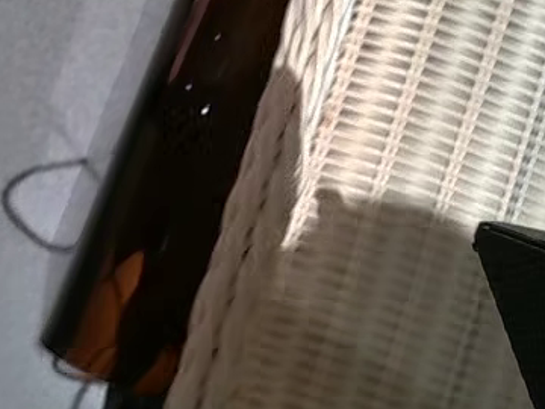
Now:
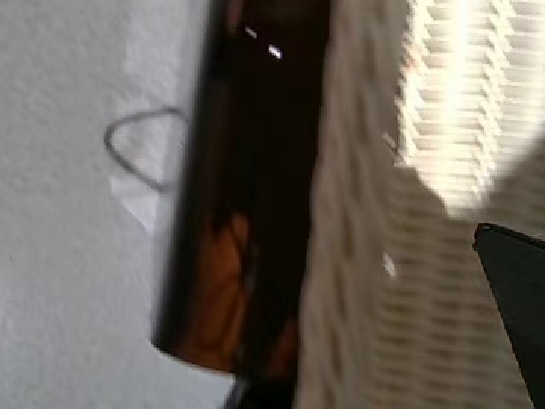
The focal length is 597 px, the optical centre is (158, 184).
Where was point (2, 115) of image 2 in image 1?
out of view
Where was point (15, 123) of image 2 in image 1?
out of view
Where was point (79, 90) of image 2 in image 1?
[6, 96]
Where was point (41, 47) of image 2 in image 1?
out of view
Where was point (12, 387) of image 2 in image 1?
out of view
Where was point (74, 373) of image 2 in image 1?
out of view
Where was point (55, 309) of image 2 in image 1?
out of view
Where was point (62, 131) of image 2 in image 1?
out of view
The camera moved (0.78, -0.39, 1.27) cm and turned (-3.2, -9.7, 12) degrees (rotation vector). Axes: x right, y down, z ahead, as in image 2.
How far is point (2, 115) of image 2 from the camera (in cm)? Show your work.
Same point in image 1: out of view, so can't triangulate
Depth ≈ 52.7 cm
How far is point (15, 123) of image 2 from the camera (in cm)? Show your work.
Same point in image 1: out of view, so can't triangulate
Depth ≈ 52.6 cm
